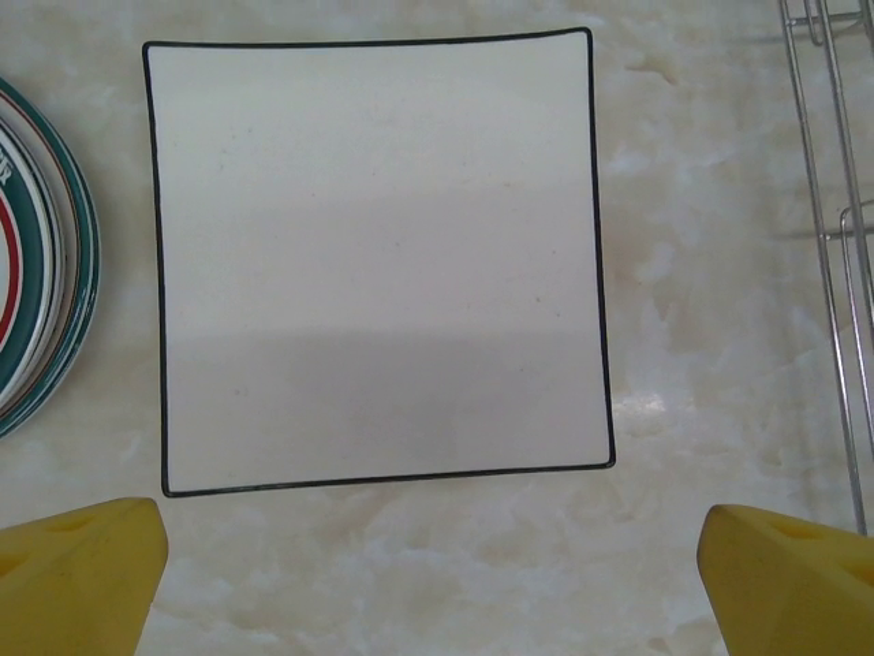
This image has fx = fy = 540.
I need to know whether the white square plate near (377, 208) is less than 88 millimetres from the hand's fingertips. (yes/no) -> no
To get my fingers lined up with the round plate near (32, 126), which way and how far do I move sideways in mm? A rough figure will do. Use a full sentence. -> In the left-right direction, the round plate near (32, 126) is displaced from the claw by 181 millimetres to the left.
Robot, how far forward along the gripper's axis is the round plate near (32, 126) from your fingertips in mm? A rough figure will do. Use a full sentence. -> The axial distance from the jaws to the round plate near (32, 126) is 185 millimetres.
